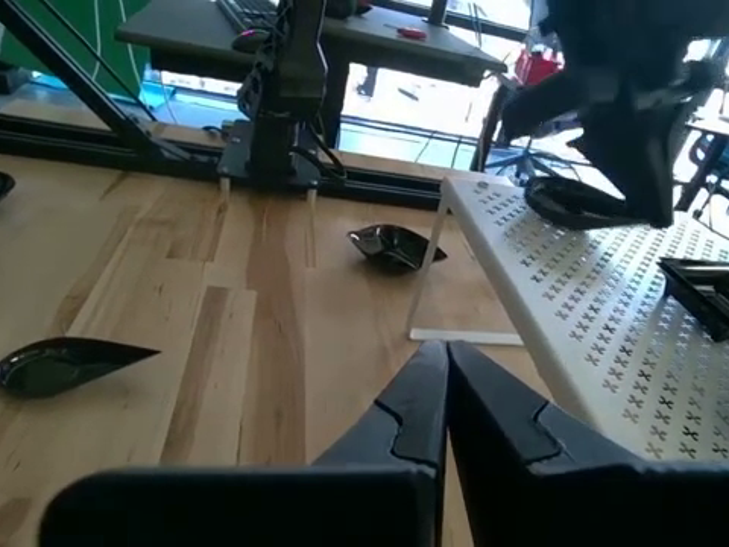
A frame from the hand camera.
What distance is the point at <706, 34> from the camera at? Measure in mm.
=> Roughly 240mm.
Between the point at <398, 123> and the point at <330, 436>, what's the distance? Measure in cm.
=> Roughly 327.8cm.
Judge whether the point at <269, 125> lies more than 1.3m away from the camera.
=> Nope.
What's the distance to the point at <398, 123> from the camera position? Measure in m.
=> Roughly 3.402m.
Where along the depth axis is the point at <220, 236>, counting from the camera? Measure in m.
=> Roughly 0.532m.
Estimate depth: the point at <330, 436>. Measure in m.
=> Roughly 0.344m.
